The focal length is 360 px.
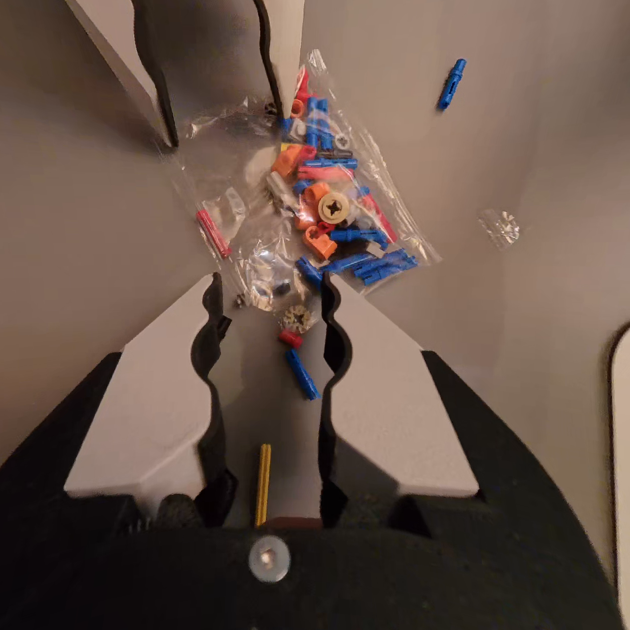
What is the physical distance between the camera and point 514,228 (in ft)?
0.60

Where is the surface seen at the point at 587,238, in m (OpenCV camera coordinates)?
(0.128, -0.037, 0.190)

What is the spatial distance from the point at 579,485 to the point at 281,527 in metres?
0.14

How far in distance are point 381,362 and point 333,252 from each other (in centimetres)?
8.4

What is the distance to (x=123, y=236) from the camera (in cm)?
15.2

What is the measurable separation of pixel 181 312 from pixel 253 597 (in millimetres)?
76

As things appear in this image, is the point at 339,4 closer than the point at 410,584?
No

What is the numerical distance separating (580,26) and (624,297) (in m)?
0.14

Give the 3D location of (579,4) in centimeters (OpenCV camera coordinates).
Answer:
(13.3, -16.0, 20.1)

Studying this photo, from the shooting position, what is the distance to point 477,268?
17.9cm

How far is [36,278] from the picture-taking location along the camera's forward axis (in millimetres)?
143

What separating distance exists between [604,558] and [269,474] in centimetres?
15.3

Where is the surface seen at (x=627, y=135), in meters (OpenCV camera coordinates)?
(0.153, -0.090, 0.199)

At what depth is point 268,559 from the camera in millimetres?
52

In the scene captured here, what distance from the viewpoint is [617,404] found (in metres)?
0.18

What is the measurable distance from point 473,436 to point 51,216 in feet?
0.59

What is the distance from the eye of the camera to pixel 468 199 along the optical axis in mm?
182

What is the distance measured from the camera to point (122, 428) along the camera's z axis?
0.222ft

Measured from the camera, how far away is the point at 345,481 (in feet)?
0.25
